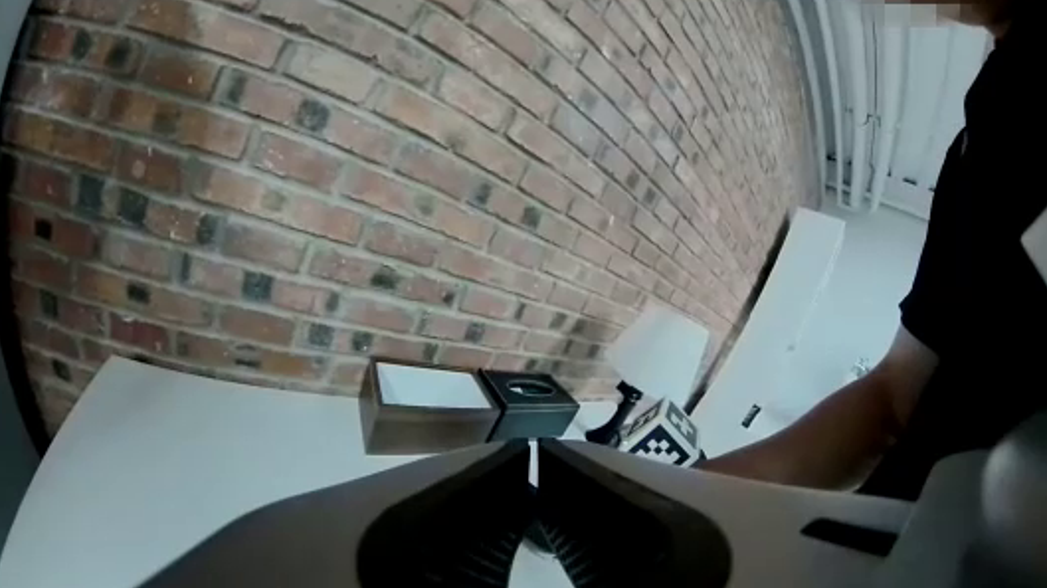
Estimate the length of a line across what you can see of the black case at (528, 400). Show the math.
Physical span ≈ 13.3 cm
Edges: (527, 372), (531, 435)
Span in pixels = √((531 − 527)² + (435 − 372)²) = 63 px
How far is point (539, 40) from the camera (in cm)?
40.1
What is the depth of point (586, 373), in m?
0.823
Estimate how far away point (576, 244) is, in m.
0.611
